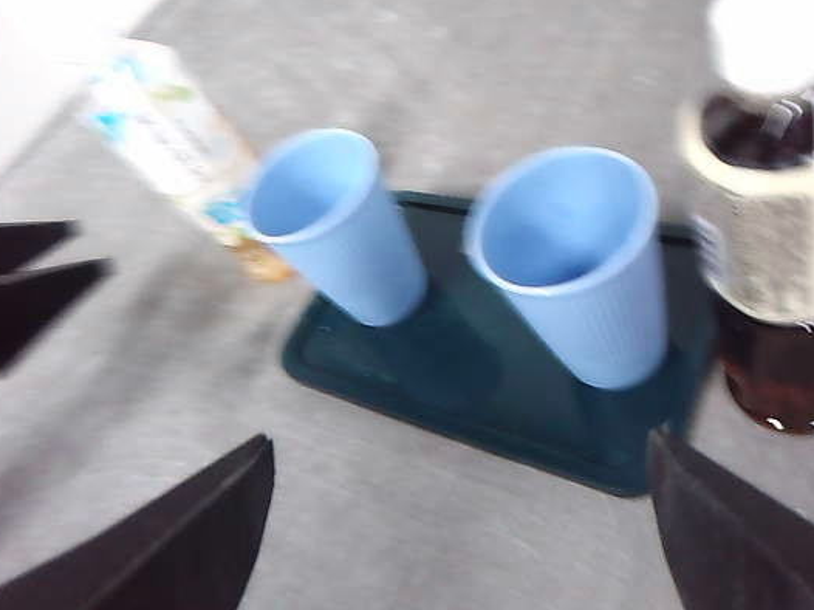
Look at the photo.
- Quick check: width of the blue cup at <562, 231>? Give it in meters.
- Roughly 0.076 m.
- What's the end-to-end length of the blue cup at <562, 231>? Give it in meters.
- Roughly 0.112 m.
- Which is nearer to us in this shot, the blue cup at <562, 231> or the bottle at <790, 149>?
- The bottle.
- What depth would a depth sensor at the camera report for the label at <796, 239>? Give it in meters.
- Roughly 0.219 m.
